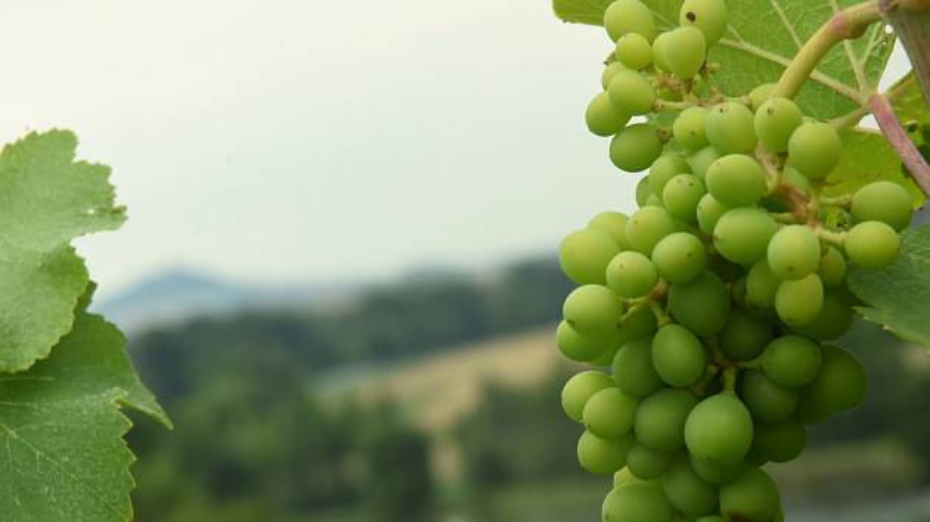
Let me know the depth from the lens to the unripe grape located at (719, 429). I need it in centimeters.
Approx. 36.9 centimeters
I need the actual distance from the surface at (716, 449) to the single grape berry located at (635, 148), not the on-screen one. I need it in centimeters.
Approx. 6.5 centimeters
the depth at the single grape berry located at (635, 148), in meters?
Approx. 0.400 meters
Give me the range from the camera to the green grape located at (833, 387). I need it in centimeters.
Approx. 37.7 centimeters
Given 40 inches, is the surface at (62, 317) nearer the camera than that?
Yes
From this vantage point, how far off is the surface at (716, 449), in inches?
Approx. 14.5 inches
